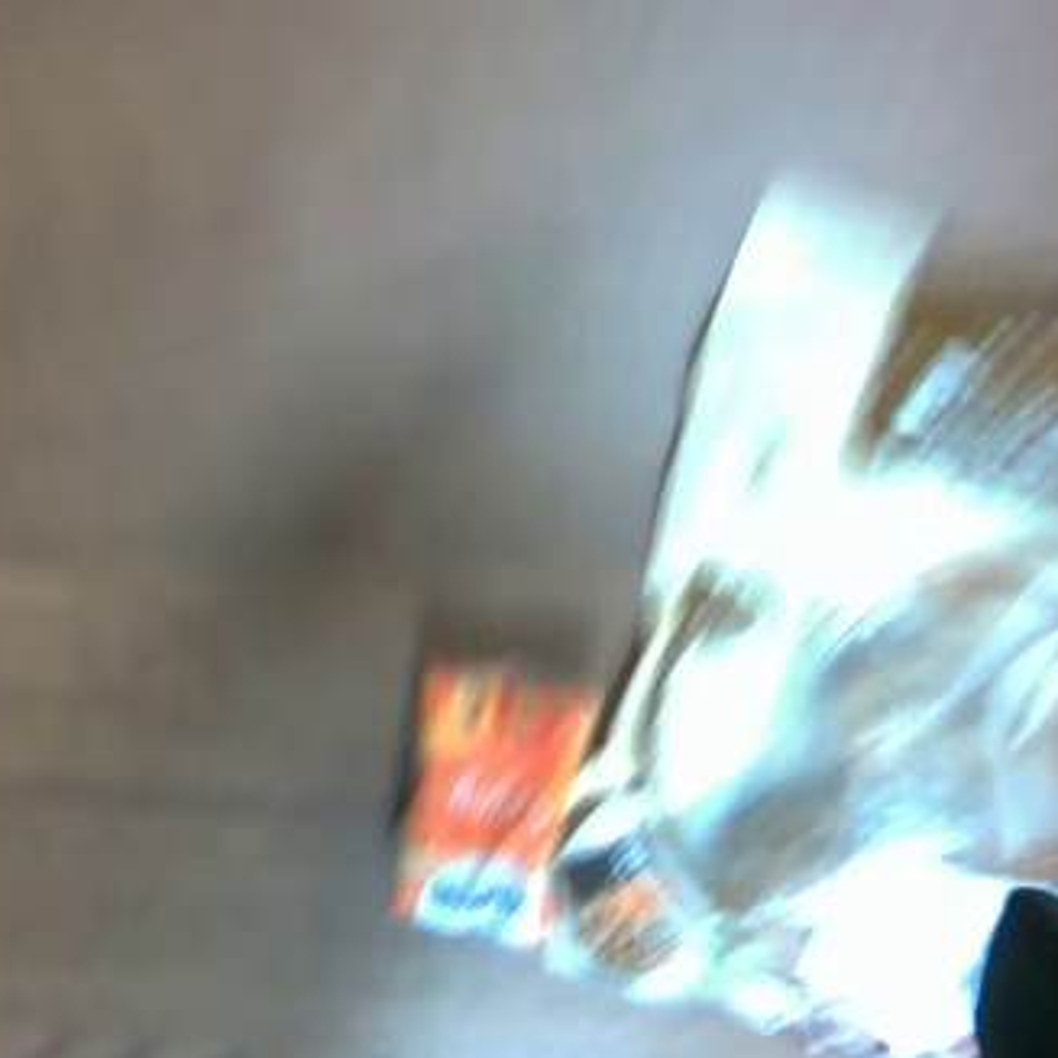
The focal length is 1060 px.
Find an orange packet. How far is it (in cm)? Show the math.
Location: (506, 726)
Opposite edges: (460, 932), (514, 673)
Apparent size = sqrt((514 - 460)^2 + (932 - 673)^2) = 265 px
Physical size: about 8.7 cm
Distance from the camera = focal length * physical size / apparent size = 1060 * 8.7 / 265 = 34.8 cm
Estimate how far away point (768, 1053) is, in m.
0.33
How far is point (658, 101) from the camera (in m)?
0.29
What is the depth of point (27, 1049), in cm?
36.6
